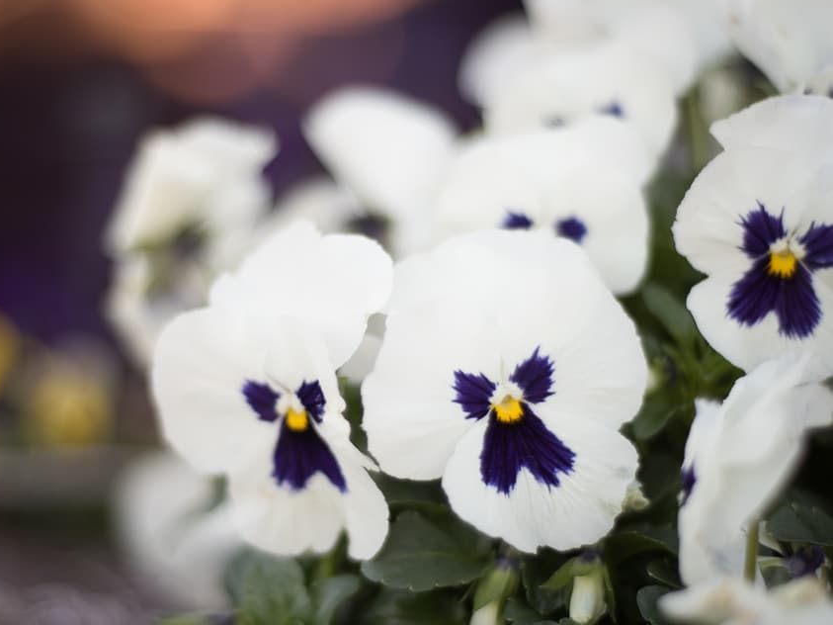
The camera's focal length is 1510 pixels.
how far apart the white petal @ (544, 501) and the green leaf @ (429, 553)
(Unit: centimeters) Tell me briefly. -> As the crow flies, the white petal @ (544, 501) to the green leaf @ (429, 553) is 2.8 centimeters.
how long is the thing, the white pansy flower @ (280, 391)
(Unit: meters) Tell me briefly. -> Along its longest axis, the white pansy flower @ (280, 391) measures 0.059 meters.
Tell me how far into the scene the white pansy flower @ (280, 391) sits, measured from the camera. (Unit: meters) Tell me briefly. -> From the lens, the white pansy flower @ (280, 391) is about 0.277 meters away.
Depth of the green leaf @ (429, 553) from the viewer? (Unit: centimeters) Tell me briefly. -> From the viewpoint of this photo, the green leaf @ (429, 553) is 27.8 centimeters away.
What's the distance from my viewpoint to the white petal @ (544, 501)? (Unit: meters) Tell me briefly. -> The distance between the lens and the white petal @ (544, 501) is 0.261 meters.
